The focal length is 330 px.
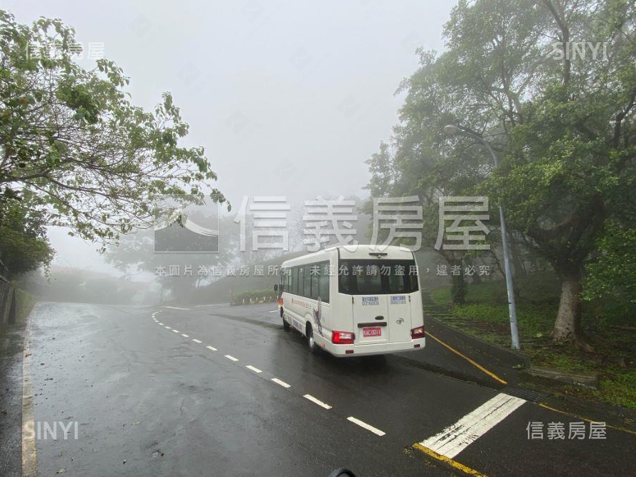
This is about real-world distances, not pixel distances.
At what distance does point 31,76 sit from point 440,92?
45.4ft

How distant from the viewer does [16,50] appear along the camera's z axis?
527cm

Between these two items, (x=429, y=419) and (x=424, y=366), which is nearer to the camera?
(x=429, y=419)

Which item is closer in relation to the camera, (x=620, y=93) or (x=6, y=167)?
(x=6, y=167)

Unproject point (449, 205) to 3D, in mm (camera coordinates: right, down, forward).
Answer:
(5415, -1338, 13584)

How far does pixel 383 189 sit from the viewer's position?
2461cm

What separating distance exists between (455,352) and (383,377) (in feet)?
12.0

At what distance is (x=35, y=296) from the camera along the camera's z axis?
44.3 meters

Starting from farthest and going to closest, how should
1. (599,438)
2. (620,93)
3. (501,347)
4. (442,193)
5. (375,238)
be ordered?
(375,238) > (442,193) > (501,347) > (620,93) > (599,438)

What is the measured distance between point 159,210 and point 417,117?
11.9 m

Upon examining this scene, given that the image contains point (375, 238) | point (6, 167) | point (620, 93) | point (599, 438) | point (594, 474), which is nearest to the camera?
point (594, 474)

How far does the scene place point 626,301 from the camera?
29.8ft

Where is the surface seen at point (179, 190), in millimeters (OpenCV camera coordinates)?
(-3187, -1110, 7559)

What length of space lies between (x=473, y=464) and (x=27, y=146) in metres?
7.11

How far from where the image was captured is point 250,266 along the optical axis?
183ft

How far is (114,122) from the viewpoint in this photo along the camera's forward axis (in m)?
6.24

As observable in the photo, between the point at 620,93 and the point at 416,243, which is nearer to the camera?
the point at 620,93

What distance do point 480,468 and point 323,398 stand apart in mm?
3011

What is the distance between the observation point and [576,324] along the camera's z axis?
1066cm

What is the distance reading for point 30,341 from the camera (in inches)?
476

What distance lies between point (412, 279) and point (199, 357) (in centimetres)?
660

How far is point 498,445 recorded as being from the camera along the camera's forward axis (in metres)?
4.75

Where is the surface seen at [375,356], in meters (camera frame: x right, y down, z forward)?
(1.72, 3.51, 9.76)
